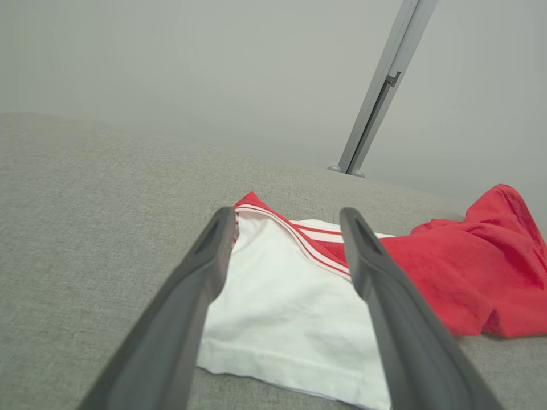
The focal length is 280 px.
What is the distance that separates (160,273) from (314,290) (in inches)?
4.58

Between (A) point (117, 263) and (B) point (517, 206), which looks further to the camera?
(B) point (517, 206)

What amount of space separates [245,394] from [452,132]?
2.461 ft

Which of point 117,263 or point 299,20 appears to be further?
point 299,20

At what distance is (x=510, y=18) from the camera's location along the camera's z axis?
51.7 cm

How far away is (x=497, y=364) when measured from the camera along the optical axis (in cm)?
20.6

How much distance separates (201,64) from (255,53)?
12.5 centimetres

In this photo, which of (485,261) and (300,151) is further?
(300,151)

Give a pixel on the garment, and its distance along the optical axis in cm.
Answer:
(286, 302), 18.6 cm

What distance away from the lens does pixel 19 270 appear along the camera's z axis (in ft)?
0.657

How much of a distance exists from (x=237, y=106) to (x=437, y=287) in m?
0.591

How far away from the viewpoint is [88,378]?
16.0 cm

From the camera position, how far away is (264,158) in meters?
0.418

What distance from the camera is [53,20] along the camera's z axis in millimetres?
600

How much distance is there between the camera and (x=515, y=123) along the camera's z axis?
632 mm

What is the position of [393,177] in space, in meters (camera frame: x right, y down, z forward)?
(0.337, -0.076, 0.758)

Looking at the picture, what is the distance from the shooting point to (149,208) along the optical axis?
0.894 ft

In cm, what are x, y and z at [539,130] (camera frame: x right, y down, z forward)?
(67.9, -19.0, 63.4)
